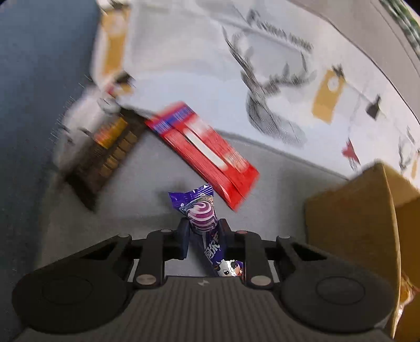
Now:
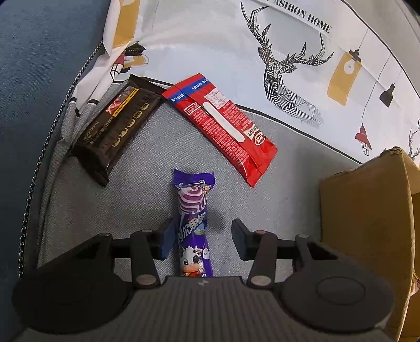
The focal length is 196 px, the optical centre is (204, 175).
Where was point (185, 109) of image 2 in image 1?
[168, 138]
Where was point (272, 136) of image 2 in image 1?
[253, 160]
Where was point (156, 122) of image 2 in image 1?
[141, 150]
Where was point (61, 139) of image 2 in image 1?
[53, 166]
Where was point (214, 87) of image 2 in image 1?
[195, 114]
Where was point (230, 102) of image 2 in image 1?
[210, 129]
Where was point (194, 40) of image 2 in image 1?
[178, 67]
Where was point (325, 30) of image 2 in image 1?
[306, 49]
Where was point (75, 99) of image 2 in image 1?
[64, 127]
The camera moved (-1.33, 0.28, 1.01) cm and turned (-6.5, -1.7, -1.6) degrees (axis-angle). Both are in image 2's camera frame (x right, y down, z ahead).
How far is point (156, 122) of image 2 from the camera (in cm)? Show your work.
Same point in image 1: (141, 150)
Lens distortion: small
Without the rotation = (141, 150) rotated by (6.5, 1.7, 1.6) degrees = (147, 126)
Parallax in x = 147 - 156 = -9 px, too small to triangulate
Depth ~ 19.9 cm
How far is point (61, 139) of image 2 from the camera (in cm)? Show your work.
Same point in image 1: (53, 166)
Lens distortion: too large to triangulate
Depth ~ 14.6 cm
